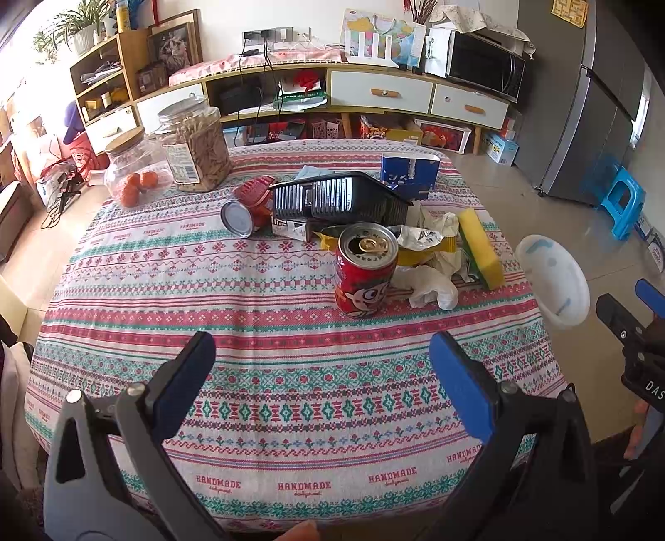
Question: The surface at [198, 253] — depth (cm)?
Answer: I'd say 29.8 centimetres.

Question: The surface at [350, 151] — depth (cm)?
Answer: I'd say 46.1 centimetres.

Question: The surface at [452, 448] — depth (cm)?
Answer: I'd say 15.6 centimetres.

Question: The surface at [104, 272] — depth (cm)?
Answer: I'd say 27.8 centimetres.

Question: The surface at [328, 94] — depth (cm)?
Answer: I'd say 93.0 centimetres.

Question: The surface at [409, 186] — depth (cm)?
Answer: I'd say 37.5 centimetres.

